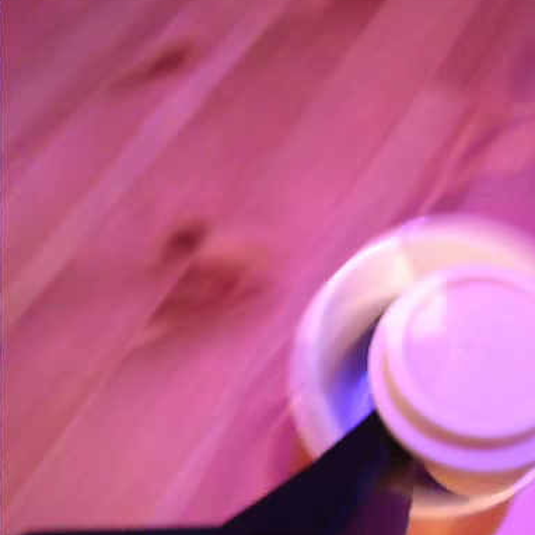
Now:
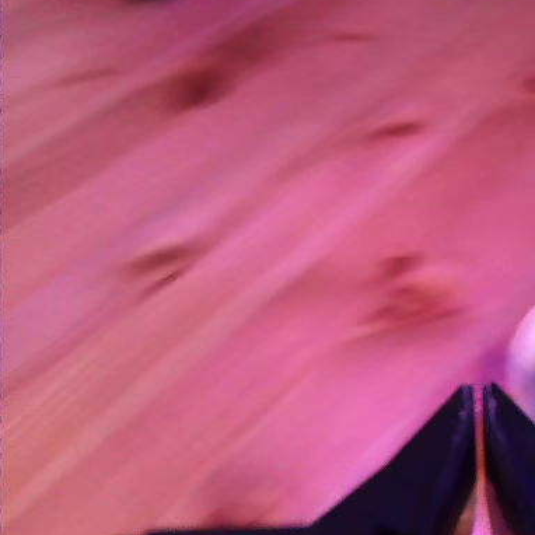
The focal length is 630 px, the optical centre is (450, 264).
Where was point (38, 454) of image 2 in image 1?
out of view
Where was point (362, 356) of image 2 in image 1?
[150, 366]
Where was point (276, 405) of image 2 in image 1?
[50, 451]
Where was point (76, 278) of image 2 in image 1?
out of view
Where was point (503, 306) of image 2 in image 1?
[317, 267]
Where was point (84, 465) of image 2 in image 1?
out of view
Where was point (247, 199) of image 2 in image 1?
out of view
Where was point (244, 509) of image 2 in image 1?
out of view
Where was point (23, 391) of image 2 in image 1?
out of view
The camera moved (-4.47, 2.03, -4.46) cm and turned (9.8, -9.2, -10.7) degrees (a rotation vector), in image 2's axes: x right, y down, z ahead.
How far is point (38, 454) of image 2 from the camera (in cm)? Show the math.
Match in image 1: out of view, so can't triangulate
Depth ~ 27.2 cm
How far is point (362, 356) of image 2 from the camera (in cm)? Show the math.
Match in image 1: (150, 366)
Lens distortion: small
With the camera's turn undone = (150, 366) rotated by (-9.8, 9.2, 10.7) degrees = (235, 422)
Parallax in x = 235 - 362 = -127 px
Pixels from centre = 235 - 450 = -215 px
Depth = (focal length * move right - pixels from centre * move ahead) / parallax = (630 * (-4.47) - (-215) * (-4.46)) / (-127) = (-2816.1 - 958.9) / (-127) = -3775 / (-127) = 29.7 cm
